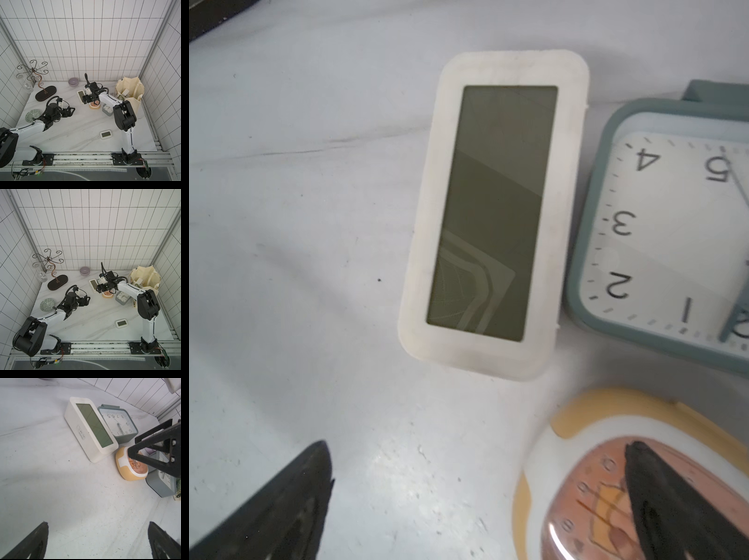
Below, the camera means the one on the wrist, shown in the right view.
Query: what in-plane offset gets the end effector aligned with the white digital clock at (492, 214) in the wrist cam view
(Unit: centimeters)
Result: 0.5cm right, 4.9cm up.
Query: Looking down the gripper's axis, how far ahead of the tips is the white digital clock at (492, 214) (centimeters)?
Result: Approx. 7.9cm.
